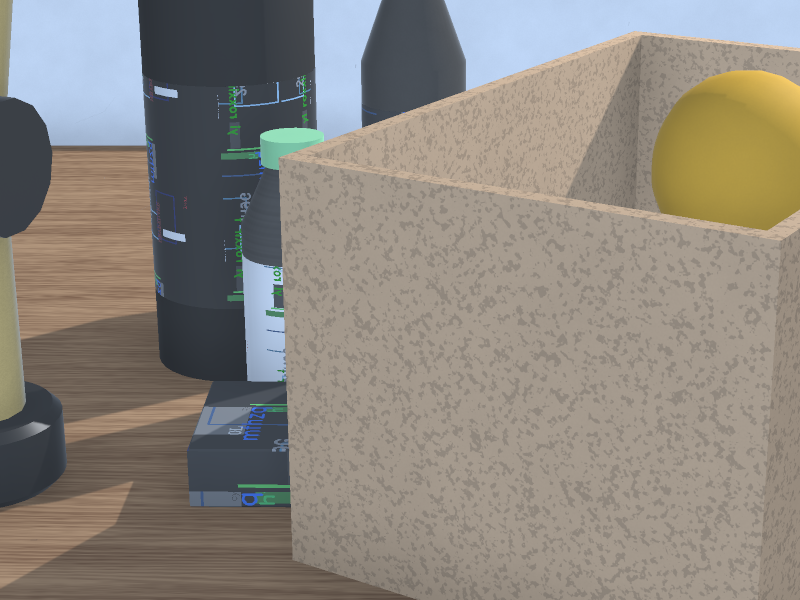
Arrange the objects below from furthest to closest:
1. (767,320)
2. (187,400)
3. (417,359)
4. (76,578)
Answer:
(187,400)
(76,578)
(417,359)
(767,320)

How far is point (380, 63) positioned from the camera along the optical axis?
95.7 cm

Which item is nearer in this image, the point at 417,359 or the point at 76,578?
the point at 417,359

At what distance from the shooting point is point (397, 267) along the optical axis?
0.63 metres

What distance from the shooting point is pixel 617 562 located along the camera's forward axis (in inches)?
24.23

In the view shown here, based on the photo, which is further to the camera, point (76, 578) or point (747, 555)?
point (76, 578)

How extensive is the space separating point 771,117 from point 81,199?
24.58 inches

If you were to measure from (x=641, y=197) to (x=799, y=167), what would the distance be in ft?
0.60

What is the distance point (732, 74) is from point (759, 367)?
0.732 ft

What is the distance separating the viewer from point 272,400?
2.606 feet

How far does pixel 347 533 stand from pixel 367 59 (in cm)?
36.2

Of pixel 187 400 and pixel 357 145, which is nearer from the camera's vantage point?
pixel 357 145

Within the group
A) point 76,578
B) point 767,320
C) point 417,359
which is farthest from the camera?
point 76,578

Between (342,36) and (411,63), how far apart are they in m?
0.40

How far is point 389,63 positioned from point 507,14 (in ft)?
1.31

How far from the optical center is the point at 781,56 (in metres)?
0.84

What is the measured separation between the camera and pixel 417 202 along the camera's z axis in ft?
2.03

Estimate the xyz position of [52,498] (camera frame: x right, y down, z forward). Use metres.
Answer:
(-0.154, 0.088, 0.763)

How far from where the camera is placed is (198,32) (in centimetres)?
83.1

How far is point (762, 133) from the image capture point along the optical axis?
72.1 cm

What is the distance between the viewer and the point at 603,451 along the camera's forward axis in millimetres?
605

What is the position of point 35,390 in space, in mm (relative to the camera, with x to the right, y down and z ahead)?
(-167, 42, 790)

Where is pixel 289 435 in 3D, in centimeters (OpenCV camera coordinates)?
(-4.4, 5.4, 68.7)
